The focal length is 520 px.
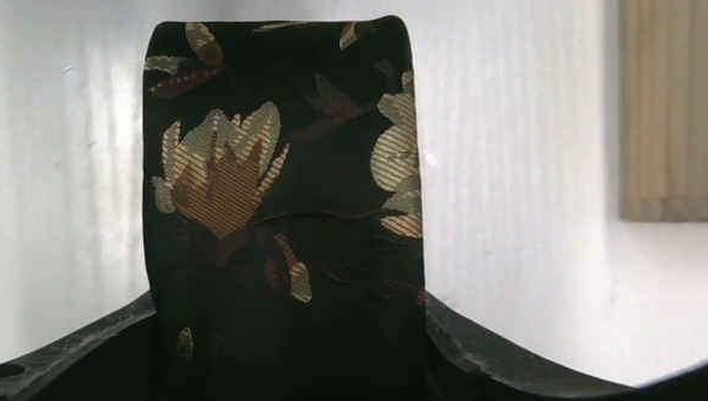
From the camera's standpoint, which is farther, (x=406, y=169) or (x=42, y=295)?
(x=42, y=295)

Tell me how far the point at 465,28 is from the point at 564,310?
0.090 meters

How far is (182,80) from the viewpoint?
0.098 m

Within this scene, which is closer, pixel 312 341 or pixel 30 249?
pixel 312 341

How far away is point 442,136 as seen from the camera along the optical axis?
0.160 meters

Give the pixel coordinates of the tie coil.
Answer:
(279, 174)

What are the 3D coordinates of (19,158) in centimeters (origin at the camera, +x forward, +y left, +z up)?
(14.1, 9.7, 1.2)

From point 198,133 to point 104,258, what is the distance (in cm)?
7.1

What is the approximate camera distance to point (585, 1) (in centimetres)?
16.8

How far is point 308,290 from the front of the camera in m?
0.093

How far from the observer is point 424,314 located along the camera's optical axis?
9.8 centimetres

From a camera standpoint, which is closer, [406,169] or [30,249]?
[406,169]

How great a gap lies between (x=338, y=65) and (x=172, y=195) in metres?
0.040

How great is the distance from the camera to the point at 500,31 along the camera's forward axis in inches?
6.44

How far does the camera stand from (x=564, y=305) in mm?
163

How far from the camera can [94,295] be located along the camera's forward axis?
0.143m

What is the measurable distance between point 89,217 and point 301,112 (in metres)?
0.084

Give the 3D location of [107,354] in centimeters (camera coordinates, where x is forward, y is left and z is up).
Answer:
(7.9, 4.0, -2.5)
